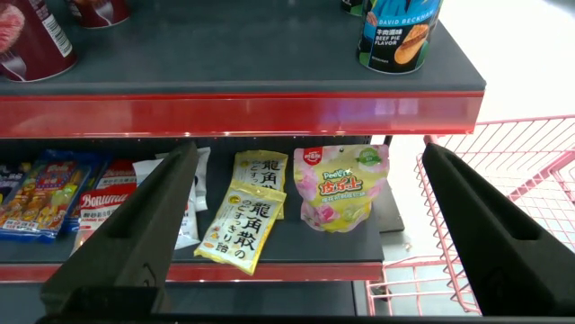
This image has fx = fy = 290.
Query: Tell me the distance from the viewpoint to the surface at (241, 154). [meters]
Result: Maybe 0.783 m.
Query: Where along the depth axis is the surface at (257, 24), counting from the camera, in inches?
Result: Roughly 14.2 in.
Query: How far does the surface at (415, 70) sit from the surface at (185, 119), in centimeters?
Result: roughly 22.4 cm
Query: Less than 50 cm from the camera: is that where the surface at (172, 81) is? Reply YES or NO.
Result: YES
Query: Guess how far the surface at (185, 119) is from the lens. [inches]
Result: Its depth is about 10.8 in.
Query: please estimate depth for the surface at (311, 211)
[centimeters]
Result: About 63.7 cm from the camera.
